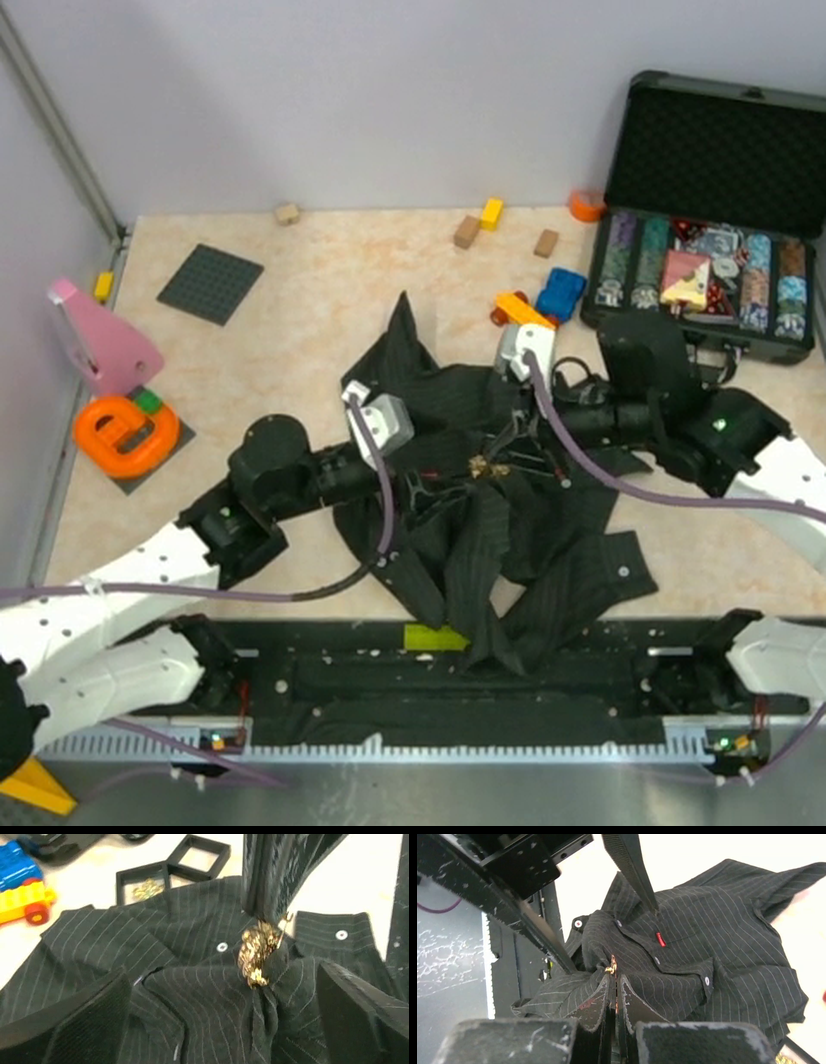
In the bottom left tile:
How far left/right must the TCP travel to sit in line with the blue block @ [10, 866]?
Left 28.1 cm.

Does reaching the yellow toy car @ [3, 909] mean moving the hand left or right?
Left.

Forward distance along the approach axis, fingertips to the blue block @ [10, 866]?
27.8 cm.

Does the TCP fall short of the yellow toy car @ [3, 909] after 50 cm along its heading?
No.

